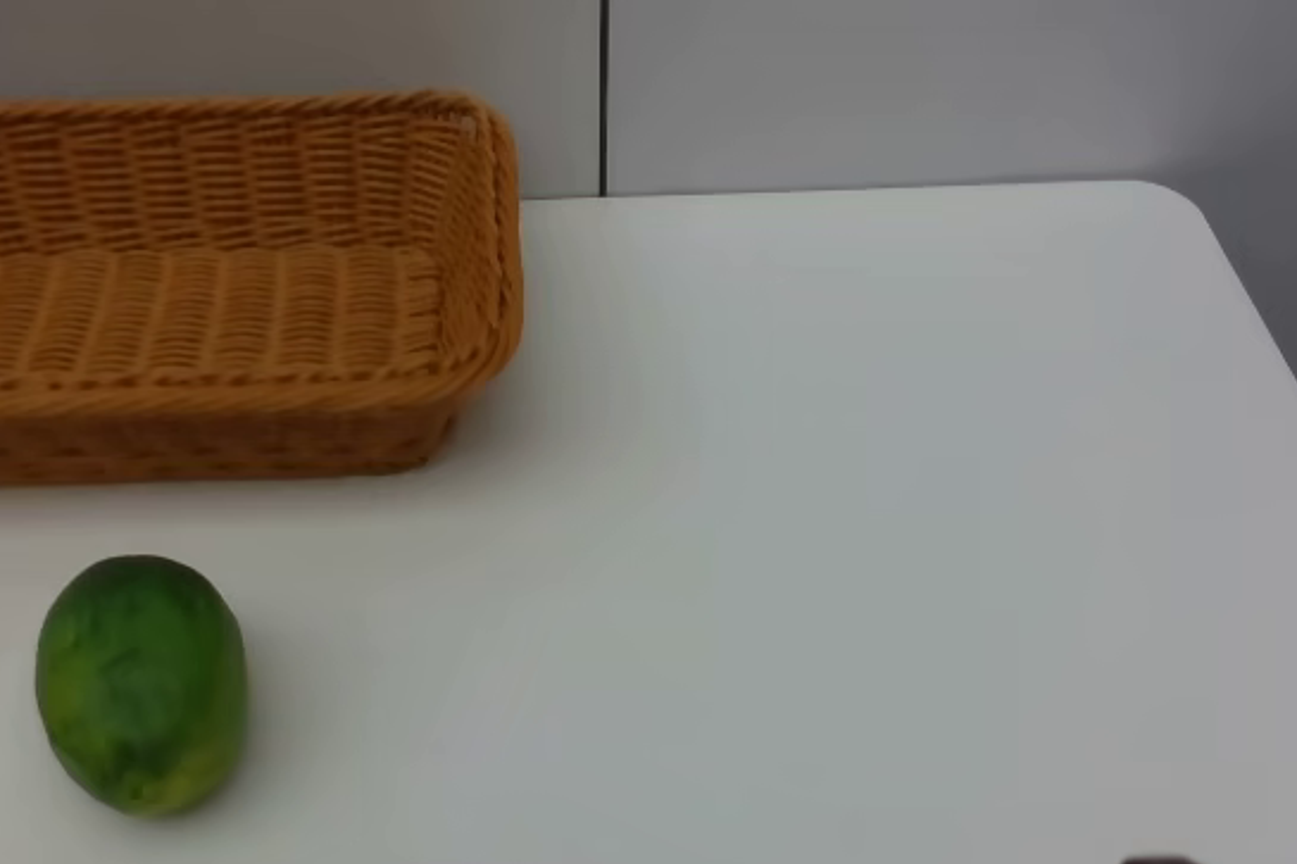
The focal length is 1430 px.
Give your best guess for how wide the lime is. Use a full sentence.
Width-wise, the lime comes in at 6.0 cm.
What's the depth of the tan basket in this frame? Use a full sentence.
The camera depth at the tan basket is 51.6 cm.
